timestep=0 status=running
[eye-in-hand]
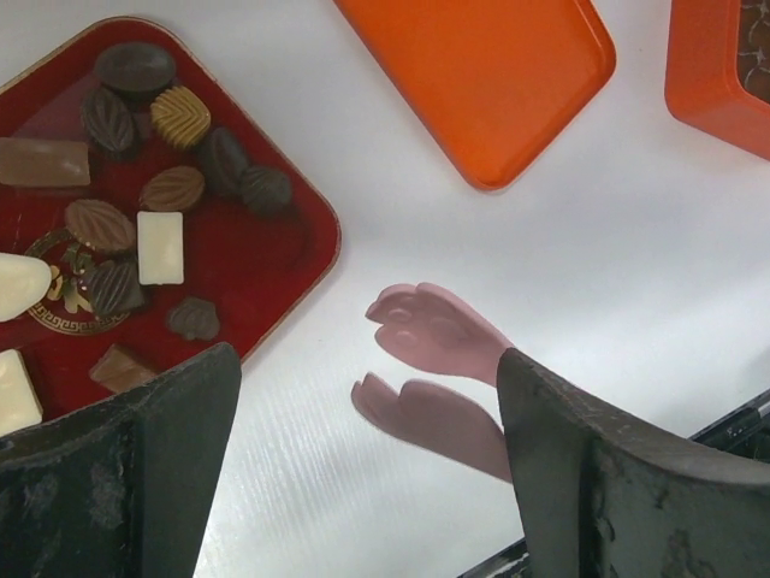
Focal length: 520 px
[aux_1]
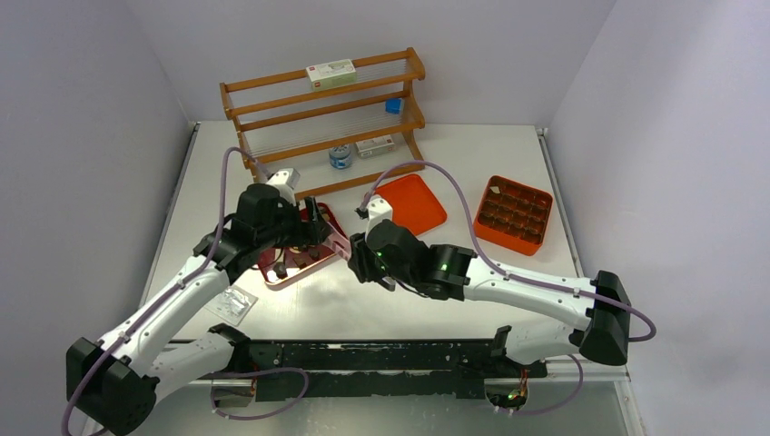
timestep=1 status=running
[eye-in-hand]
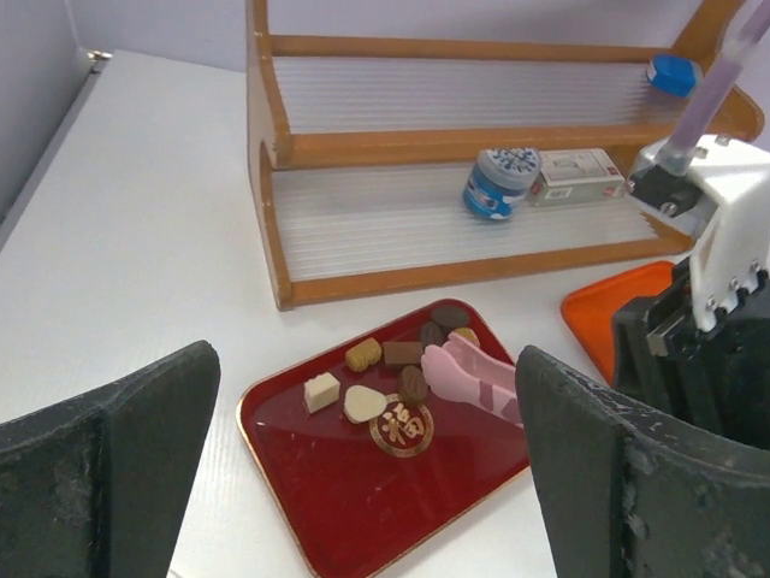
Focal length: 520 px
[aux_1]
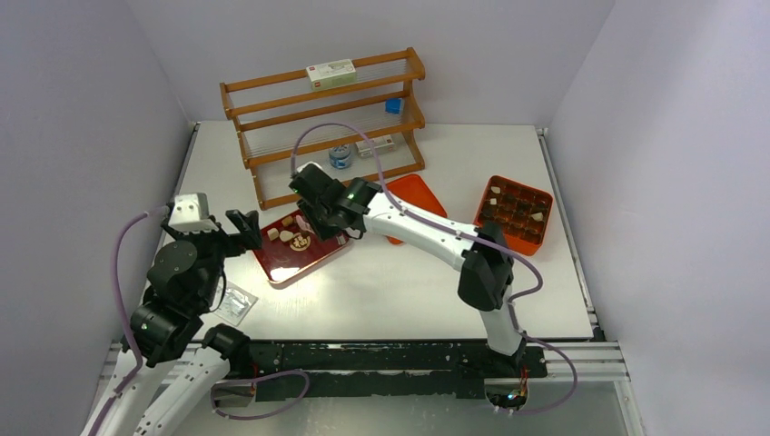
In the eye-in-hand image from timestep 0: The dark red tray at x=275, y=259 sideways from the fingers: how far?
Probably 59 millimeters to the left.

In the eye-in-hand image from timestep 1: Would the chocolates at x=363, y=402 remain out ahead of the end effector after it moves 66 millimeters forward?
Yes

